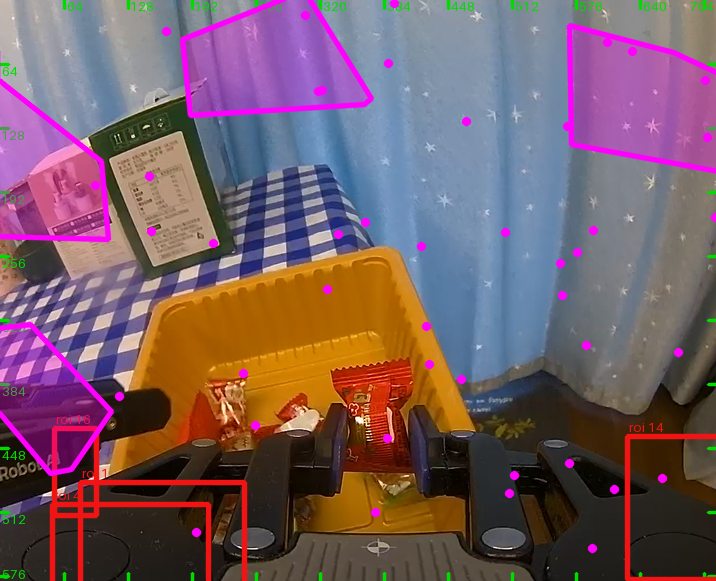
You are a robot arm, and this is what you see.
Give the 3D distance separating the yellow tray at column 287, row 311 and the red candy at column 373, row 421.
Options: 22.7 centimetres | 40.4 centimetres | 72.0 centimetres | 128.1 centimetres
22.7 centimetres
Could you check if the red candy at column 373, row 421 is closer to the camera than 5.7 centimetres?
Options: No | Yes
No
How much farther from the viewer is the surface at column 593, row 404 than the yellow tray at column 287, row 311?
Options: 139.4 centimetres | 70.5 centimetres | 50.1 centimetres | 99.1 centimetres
70.5 centimetres
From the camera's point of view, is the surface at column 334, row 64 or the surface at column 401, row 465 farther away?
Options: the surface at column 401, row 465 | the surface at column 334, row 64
the surface at column 334, row 64
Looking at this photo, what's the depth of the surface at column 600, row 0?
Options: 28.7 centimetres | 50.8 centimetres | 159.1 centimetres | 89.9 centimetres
50.8 centimetres
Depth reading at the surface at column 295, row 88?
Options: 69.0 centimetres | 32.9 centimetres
69.0 centimetres
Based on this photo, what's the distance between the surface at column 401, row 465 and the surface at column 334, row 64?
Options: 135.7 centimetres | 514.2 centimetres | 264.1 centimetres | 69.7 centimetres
69.7 centimetres
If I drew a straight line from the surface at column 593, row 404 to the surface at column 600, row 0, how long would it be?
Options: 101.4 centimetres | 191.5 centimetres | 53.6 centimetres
101.4 centimetres
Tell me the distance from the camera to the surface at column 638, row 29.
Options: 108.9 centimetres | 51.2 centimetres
51.2 centimetres
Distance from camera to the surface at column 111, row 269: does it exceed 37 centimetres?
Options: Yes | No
Yes
